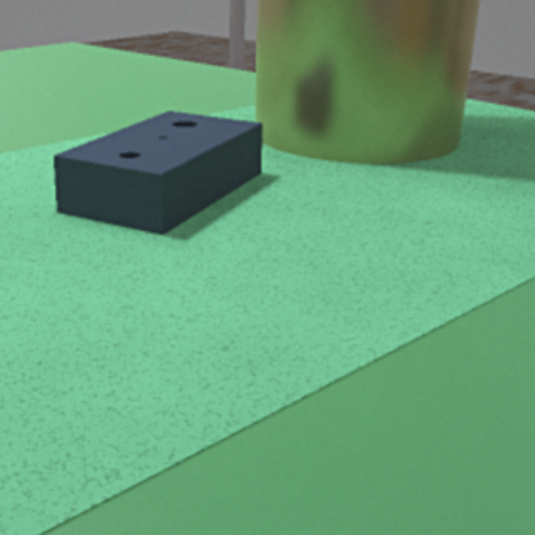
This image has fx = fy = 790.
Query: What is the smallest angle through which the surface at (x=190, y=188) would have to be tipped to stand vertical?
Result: 0 degrees
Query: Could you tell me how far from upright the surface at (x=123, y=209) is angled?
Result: 0 degrees
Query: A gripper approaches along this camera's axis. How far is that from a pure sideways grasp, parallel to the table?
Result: 24 degrees
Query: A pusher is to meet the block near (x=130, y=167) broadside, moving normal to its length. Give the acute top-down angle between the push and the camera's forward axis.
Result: 66 degrees
